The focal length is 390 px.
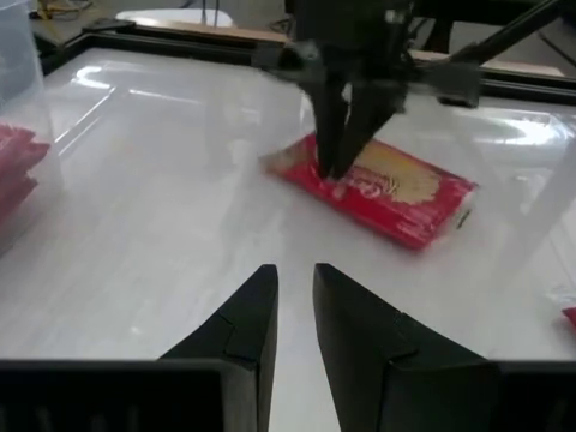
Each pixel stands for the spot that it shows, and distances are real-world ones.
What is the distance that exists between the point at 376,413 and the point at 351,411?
0.045ft

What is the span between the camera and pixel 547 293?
0.281m

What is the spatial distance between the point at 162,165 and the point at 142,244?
4.03 inches

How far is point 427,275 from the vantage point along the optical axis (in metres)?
0.283

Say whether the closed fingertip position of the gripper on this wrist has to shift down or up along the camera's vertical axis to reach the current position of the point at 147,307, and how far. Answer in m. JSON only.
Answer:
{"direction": "down", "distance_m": 0.037}

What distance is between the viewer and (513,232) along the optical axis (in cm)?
33.0

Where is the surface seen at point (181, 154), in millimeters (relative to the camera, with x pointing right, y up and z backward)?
(-103, 59, -368)

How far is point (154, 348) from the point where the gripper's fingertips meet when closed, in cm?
14.3

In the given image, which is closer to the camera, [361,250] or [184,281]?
[184,281]

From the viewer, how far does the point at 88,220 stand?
0.940ft

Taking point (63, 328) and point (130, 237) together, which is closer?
point (63, 328)

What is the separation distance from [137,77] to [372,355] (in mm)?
514

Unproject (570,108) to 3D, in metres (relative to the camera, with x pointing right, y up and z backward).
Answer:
(0.371, 0.141, -0.535)

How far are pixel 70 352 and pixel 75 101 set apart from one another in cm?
32.5

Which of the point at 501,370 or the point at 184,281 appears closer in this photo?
the point at 501,370

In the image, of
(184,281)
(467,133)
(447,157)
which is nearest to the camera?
(184,281)

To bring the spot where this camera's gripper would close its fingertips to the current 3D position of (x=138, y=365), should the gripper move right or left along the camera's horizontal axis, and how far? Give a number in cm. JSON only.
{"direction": "left", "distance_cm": 1.6}

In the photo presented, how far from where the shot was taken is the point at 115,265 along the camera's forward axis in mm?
258

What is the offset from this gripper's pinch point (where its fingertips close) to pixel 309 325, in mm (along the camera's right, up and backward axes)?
(10, -47, -131)

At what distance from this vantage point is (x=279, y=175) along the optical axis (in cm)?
35.7

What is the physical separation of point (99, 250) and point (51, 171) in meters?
0.080

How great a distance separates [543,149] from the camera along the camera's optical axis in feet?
1.459

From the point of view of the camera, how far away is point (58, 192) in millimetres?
303

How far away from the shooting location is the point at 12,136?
235 millimetres

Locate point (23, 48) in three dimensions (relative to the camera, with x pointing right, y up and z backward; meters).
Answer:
(-0.162, 0.103, -0.226)

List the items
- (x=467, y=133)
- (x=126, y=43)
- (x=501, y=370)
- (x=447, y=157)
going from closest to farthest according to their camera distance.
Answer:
(x=501, y=370)
(x=447, y=157)
(x=467, y=133)
(x=126, y=43)

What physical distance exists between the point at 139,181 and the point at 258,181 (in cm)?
10.4
